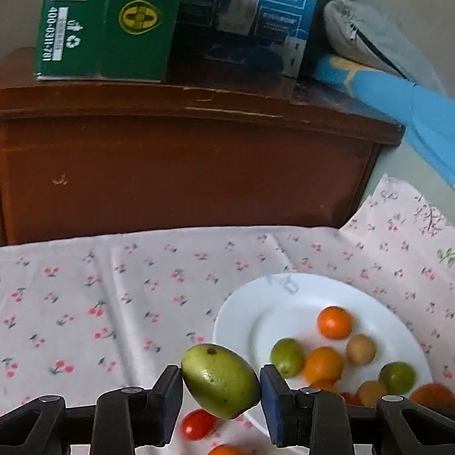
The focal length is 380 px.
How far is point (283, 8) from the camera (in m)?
0.452
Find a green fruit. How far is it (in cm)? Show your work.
Position in the image: (222, 381)
Endpoints: (199, 344), (240, 413)
Size in pixels = sqrt((240 - 199)^2 + (413 - 344)^2) = 80 px
True size: about 3.2 cm
Depth = focal length * true size / size in pixels = 380 * 3.2 / 80 = 15.2 cm
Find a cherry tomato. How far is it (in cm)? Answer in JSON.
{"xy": [199, 423], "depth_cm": 23.7}
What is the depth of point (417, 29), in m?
0.697
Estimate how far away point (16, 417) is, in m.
0.081
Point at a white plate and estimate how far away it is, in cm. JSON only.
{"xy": [275, 307], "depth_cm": 34.9}
